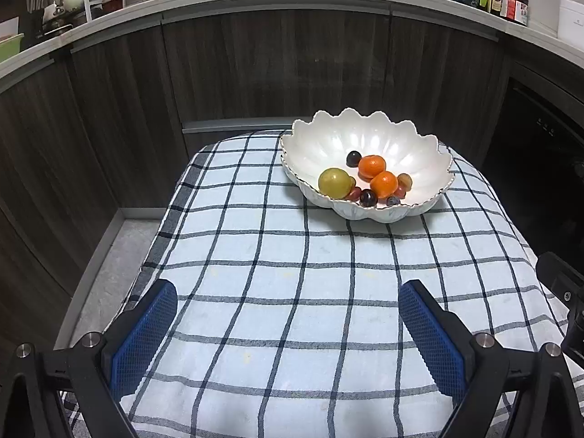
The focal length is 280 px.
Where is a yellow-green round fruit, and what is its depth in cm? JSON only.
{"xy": [335, 183], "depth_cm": 39.1}
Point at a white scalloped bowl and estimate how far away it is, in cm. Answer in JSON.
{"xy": [319, 144], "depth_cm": 50.9}
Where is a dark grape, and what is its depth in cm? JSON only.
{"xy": [352, 160], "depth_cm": 47.5}
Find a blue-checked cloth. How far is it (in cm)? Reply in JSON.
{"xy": [287, 367], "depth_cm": 24.2}
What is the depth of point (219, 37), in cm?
60.6
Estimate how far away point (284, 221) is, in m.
0.397
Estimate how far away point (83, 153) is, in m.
0.768
